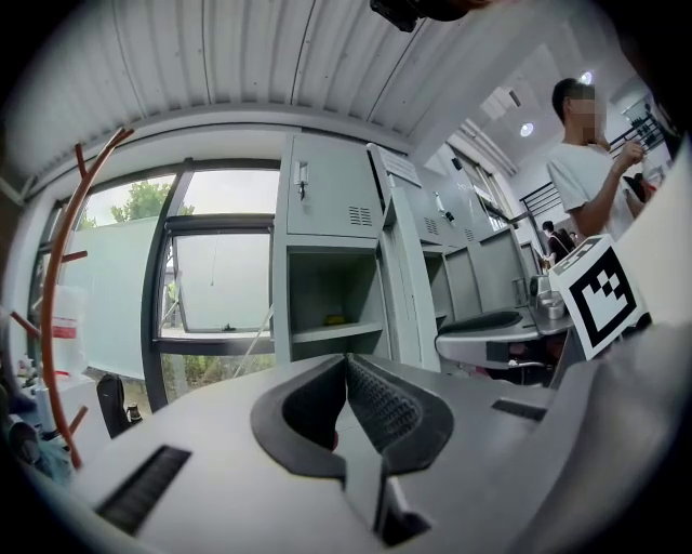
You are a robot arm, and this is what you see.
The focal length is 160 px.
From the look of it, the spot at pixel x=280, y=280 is 14 in from the camera.
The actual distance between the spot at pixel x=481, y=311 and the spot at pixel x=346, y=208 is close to 21 in.
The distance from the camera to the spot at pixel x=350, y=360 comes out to 4 in.
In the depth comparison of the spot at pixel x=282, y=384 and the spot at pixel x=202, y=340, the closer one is the spot at pixel x=282, y=384.
